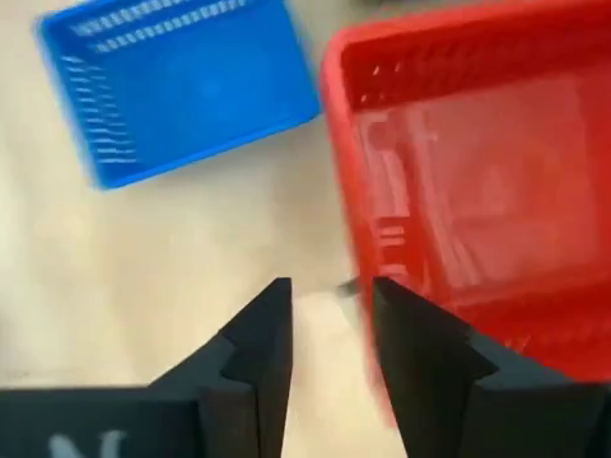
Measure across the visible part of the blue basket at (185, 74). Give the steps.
Real size ≈ 17.3 cm
Opposite edges: (69, 106), (293, 29)
Apparent size = √((293 - 69)² + (106 - 29)²) = 237 px
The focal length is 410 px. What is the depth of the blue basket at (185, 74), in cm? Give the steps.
Depth = focal length × real size / apparent size = 410 × 17.3 / 237 = 29.9 cm
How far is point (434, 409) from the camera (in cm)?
7.0
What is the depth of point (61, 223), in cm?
32.7
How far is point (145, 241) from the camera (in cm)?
33.0
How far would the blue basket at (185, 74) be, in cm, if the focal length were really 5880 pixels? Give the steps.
Depth = focal length × real size / apparent size = 5880 × 17.3 / 237 = 429.2 cm
